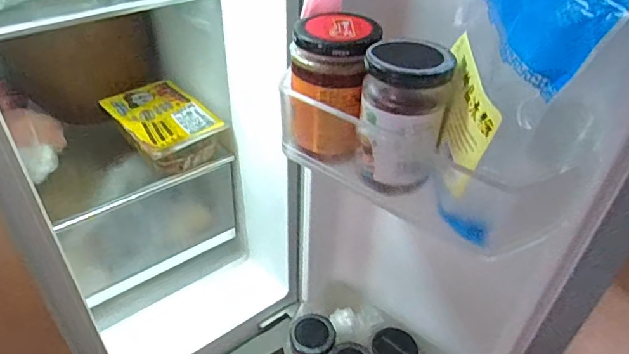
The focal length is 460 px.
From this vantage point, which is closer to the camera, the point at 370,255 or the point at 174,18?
the point at 370,255

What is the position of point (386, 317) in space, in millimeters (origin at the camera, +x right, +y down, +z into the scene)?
(98, 192, 629)

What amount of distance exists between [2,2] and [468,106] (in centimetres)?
48.7

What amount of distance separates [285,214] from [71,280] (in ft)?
1.007

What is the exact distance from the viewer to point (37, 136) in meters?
0.630

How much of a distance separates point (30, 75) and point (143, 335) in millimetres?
473

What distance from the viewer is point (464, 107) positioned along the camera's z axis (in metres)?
0.295

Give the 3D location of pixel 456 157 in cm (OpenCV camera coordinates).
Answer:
(9.3, -1.3, 30.2)

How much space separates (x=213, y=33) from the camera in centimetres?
61.9

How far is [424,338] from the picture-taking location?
0.605 m

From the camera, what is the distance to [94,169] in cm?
80.3

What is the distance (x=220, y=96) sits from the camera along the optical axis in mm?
683

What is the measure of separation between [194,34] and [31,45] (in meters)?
0.251

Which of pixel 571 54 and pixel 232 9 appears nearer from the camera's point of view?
pixel 571 54

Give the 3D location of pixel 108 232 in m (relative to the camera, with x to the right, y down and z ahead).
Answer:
(-0.315, 0.085, 0.704)

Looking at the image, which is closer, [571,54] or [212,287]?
[571,54]

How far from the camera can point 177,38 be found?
707 millimetres

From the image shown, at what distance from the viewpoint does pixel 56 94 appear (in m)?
0.730

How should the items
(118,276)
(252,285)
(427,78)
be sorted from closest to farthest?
(427,78)
(118,276)
(252,285)

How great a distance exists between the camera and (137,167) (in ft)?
2.541

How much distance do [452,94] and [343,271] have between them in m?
0.378

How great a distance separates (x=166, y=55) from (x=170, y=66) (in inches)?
0.76

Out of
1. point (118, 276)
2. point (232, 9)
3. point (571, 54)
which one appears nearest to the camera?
point (571, 54)
